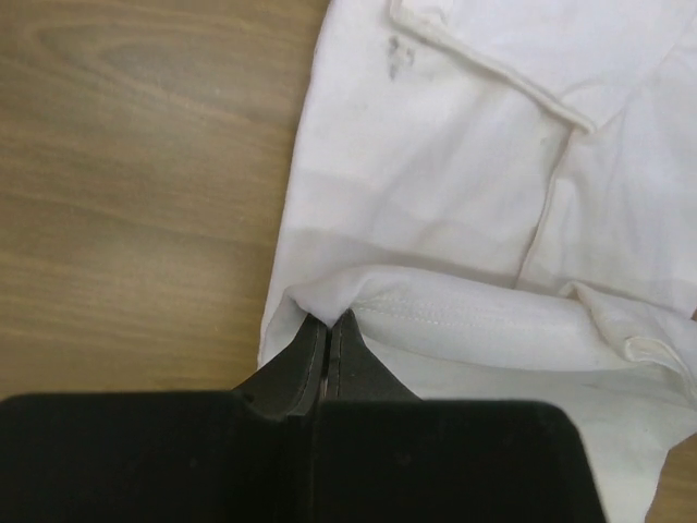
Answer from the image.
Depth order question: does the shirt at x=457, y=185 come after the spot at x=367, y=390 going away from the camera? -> Yes.
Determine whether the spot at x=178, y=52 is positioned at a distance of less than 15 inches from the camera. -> Yes.
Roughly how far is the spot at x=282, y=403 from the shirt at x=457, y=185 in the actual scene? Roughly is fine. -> About 6 inches.
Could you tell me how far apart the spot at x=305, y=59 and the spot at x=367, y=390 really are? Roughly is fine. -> About 6 inches.
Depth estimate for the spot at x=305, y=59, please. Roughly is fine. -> About 7 inches.
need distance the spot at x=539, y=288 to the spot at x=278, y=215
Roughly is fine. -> About 5 inches.
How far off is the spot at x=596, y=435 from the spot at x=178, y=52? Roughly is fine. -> About 11 inches.
